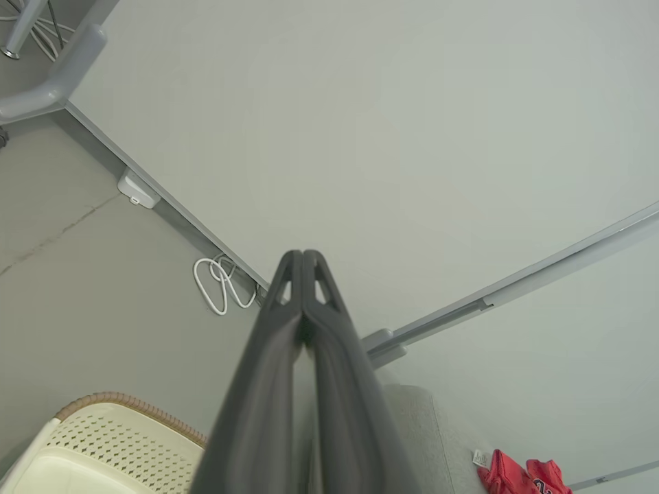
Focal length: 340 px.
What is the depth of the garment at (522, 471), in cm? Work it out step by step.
Real size: about 13.5 cm
Edge pixels: (478, 471), (560, 471)
Size in pixels = 560 - 478 = 82 px
Distance = focal length * real size / size in pixels = 340 * 13.5 / 82 = 56.0 cm
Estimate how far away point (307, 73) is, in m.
0.62
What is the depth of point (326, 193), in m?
0.74
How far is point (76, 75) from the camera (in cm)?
64.1
